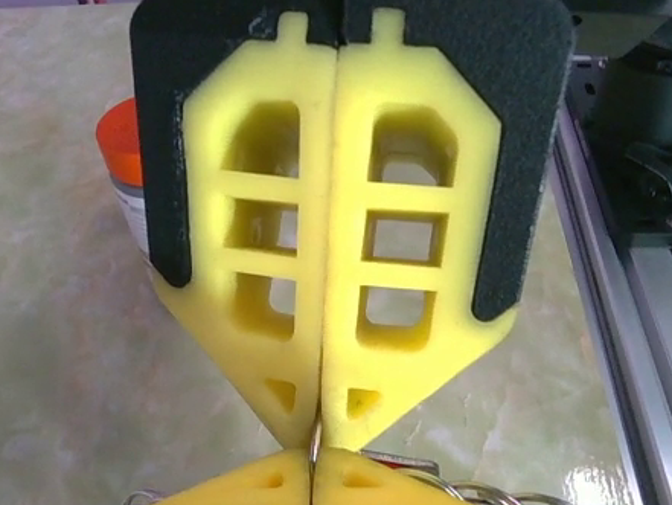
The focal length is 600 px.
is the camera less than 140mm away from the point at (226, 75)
Yes.
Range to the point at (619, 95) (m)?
Maybe 0.37m.
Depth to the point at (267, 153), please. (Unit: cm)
Roughly 9cm from the viewpoint.
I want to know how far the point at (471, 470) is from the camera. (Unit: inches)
It's 10in away.
